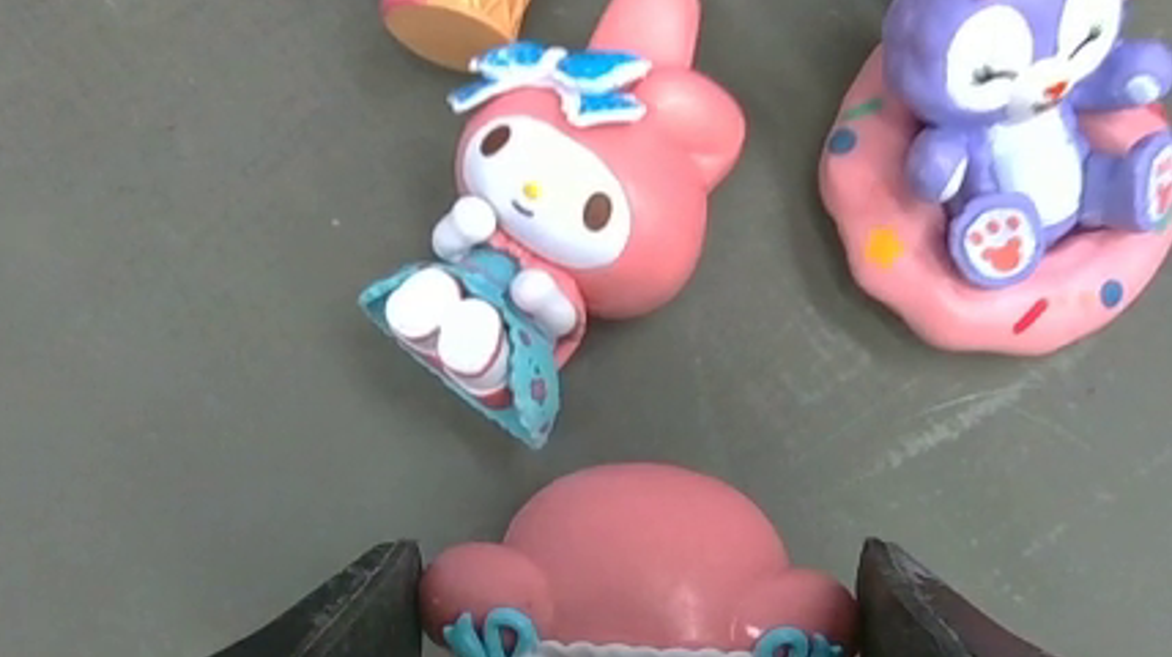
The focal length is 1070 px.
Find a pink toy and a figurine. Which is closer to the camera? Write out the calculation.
Pink toy: pixel (1091, 275), depth ≈ 17.7 cm
Figurine: pixel (639, 622), depth ≈ 12.9 cm
Compare the depths: 12.9 < 17.7
Closer to the camera: figurine
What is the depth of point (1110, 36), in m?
0.161
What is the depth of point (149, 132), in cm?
19.6
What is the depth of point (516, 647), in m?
0.131
